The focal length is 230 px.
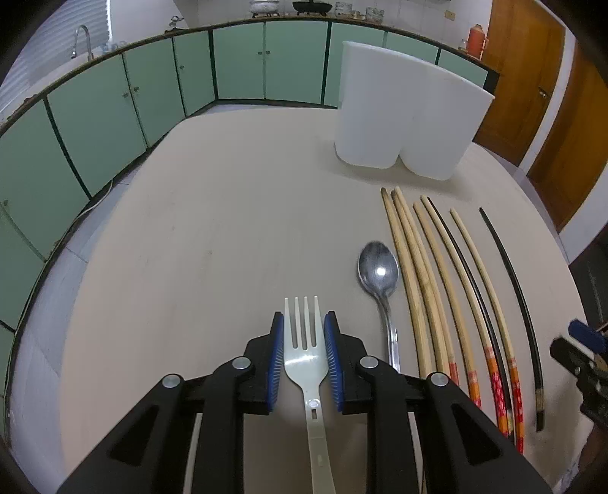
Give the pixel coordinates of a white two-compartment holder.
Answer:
(407, 114)

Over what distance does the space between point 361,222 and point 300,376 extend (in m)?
0.120

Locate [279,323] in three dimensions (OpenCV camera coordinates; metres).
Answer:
(-0.012, 0.031, 0.110)

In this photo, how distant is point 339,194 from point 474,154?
304 millimetres

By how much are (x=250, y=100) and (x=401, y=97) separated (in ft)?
6.189

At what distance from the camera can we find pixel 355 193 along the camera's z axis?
0.193 meters

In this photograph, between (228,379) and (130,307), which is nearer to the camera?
(228,379)

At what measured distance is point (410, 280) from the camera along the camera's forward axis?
144mm

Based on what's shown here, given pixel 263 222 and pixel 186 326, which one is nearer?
pixel 186 326

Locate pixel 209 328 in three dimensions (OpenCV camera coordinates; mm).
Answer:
(-54, 40, 123)

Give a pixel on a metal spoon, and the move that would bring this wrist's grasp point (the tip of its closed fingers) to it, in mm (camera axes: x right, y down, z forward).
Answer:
(379, 274), offset (49, -25, 14)

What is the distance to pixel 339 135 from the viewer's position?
20.7 centimetres

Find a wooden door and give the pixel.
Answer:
(532, 76)

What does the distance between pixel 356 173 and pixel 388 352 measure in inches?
6.44

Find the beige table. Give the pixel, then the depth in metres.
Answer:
[228, 228], 0.164 metres

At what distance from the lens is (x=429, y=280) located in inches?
5.69

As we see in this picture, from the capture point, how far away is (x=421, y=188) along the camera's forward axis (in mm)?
208

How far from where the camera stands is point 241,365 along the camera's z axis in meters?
0.075

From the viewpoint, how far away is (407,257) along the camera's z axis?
155mm

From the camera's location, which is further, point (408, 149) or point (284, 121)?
point (284, 121)

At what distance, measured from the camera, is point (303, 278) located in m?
0.144

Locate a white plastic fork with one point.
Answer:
(306, 366)
